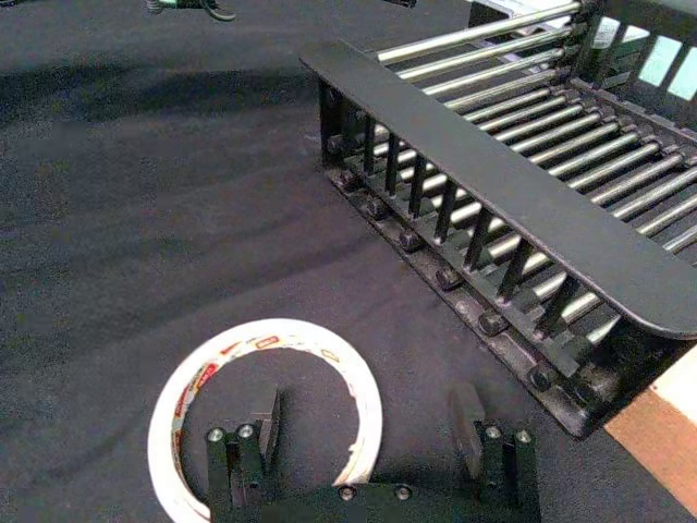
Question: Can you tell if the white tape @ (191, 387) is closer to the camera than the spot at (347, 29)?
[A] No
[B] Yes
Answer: B

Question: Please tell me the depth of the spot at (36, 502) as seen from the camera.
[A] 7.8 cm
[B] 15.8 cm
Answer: B

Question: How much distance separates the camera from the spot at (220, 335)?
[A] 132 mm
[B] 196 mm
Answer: B

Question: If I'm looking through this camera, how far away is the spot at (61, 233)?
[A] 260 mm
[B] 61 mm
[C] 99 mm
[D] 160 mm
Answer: A

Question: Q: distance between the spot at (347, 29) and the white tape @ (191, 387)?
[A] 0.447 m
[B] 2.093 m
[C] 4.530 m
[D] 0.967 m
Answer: A

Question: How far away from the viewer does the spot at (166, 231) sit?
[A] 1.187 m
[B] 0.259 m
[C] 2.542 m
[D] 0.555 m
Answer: B

